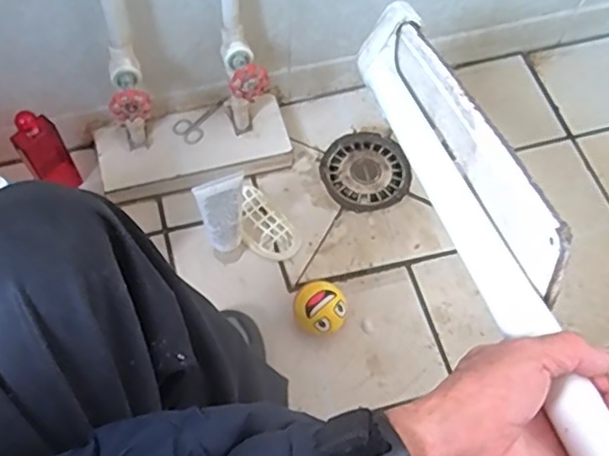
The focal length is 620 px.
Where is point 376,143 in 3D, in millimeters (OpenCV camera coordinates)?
(105, -125, 931)

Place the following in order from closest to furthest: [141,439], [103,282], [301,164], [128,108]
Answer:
[141,439] < [103,282] < [128,108] < [301,164]

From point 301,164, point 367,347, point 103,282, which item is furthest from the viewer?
point 301,164

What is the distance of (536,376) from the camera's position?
0.330 meters

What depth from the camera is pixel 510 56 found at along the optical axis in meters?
0.992

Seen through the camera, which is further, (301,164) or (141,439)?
(301,164)

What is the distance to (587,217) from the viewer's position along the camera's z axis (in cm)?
85.9

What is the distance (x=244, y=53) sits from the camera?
761 millimetres

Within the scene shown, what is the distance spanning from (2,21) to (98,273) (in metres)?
0.470

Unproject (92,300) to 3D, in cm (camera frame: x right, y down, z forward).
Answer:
(-11.7, 4.0, 33.8)

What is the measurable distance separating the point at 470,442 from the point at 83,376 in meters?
0.203

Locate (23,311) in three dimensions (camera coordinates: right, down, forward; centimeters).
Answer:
(-14.6, 4.4, 31.6)

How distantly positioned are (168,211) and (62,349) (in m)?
0.543

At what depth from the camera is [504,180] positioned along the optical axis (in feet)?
1.499

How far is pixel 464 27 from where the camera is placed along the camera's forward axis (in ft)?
3.034

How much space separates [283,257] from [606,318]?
16.35 inches

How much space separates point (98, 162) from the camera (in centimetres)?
84.9

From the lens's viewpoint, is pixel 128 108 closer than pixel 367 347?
Yes

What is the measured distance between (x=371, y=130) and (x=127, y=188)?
369 mm

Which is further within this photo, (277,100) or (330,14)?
(277,100)

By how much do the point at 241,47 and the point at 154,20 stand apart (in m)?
0.111

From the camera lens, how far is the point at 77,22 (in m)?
0.706

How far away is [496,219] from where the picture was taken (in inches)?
18.20
